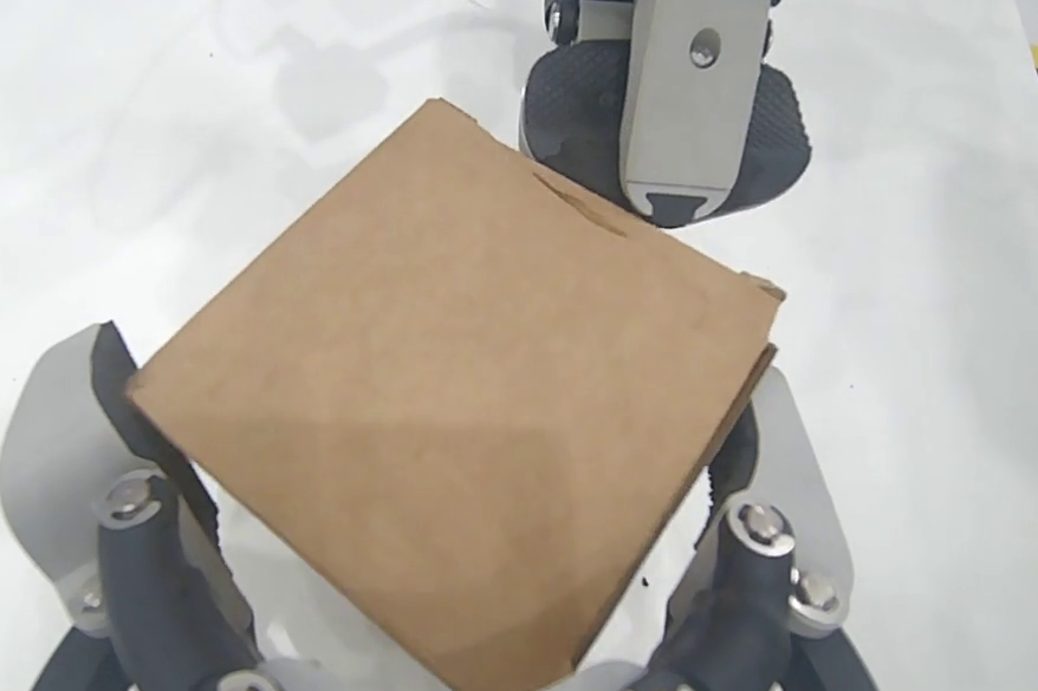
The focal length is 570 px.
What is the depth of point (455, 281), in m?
0.100
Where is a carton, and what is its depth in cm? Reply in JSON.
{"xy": [456, 427], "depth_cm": 9.0}
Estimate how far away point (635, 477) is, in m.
0.092
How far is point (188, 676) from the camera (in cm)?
6.2
